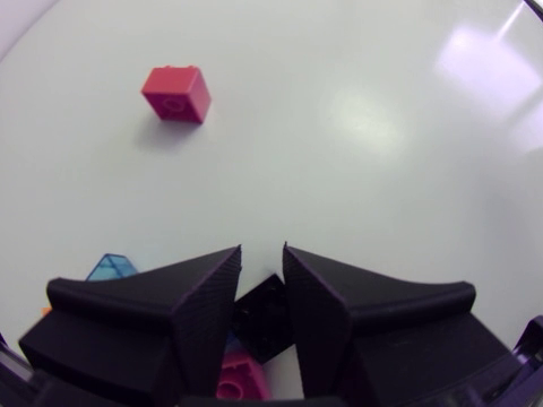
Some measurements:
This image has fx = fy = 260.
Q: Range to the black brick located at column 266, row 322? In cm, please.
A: 10.2 centimeters
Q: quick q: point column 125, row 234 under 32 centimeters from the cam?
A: Yes
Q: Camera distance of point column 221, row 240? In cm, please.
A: 13.1 centimeters
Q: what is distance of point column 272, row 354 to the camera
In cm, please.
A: 9.9 centimeters
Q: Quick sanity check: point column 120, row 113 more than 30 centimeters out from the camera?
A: No
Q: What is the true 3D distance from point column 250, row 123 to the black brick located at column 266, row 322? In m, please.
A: 0.108 meters
